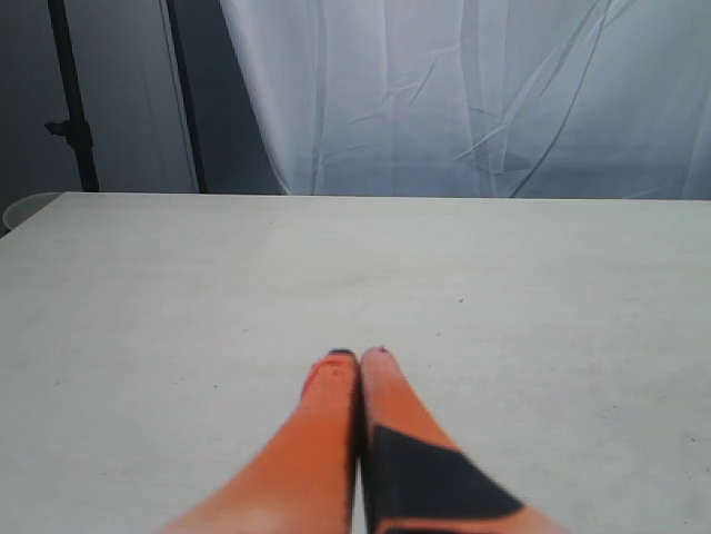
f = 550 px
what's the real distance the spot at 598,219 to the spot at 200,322 ~0.45 m
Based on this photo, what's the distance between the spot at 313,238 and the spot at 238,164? ~0.57 m
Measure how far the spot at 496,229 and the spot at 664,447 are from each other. ~0.31 m
